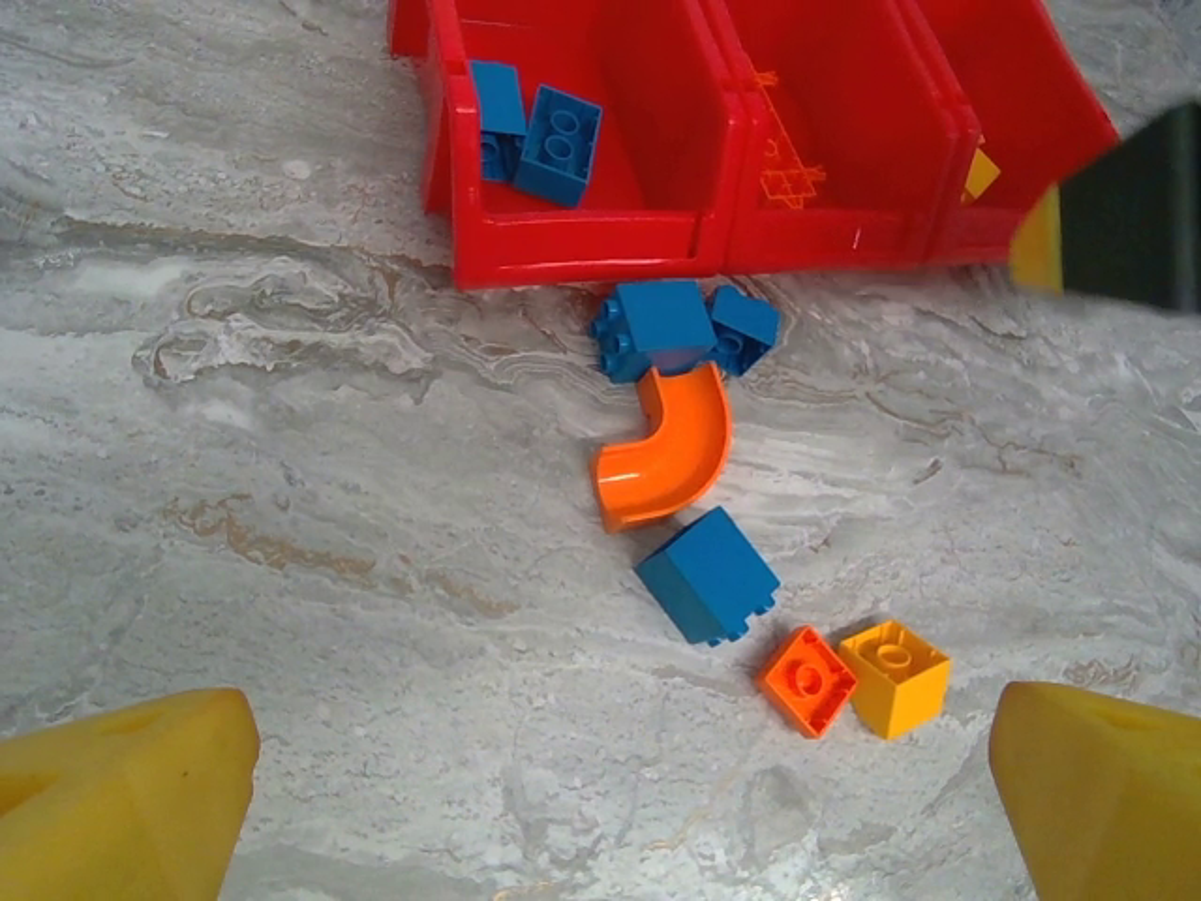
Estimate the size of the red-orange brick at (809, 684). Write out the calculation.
True span: about 3.6 cm
Edge pixels: (777, 649), (836, 714)
Span in the image = sqrt((836 - 777)^2 + (714 - 649)^2) = 88 px
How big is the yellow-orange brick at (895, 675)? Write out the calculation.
True span: about 4.0 cm
Edge pixels: (851, 697), (940, 653)
Span in the image = sqrt((940 - 851)^2 + (697 - 653)^2) = 99 px
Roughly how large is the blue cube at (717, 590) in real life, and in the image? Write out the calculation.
True span: about 4.3 cm
Edge pixels: (676, 537), (748, 630)
Span in the image = sqrt((748 - 676)^2 + (630 - 537)^2) = 118 px
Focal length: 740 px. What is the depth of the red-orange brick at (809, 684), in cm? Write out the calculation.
Depth = focal length * true span / span in the image = 740 * 3.6 / 88 = 30.3 cm
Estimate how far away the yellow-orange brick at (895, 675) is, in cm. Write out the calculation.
Depth = focal length * true span / span in the image = 740 * 4.0 / 99 = 29.9 cm
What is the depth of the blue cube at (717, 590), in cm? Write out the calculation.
Depth = focal length * true span / span in the image = 740 * 4.3 / 118 = 27.0 cm
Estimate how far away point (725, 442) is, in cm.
31.1
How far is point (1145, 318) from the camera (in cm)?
48.0
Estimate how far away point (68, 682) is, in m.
0.221
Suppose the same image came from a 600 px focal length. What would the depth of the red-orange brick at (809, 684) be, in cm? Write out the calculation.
Depth = focal length * true span / span in the image = 600 * 3.6 / 88 = 24.5 cm
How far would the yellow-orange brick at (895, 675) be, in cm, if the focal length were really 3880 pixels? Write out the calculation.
Depth = focal length * true span / span in the image = 3880 * 4.0 / 99 = 156.8 cm
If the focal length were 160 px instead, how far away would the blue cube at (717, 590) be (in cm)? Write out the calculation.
Depth = focal length * true span / span in the image = 160 * 4.3 / 118 = 5.8 cm
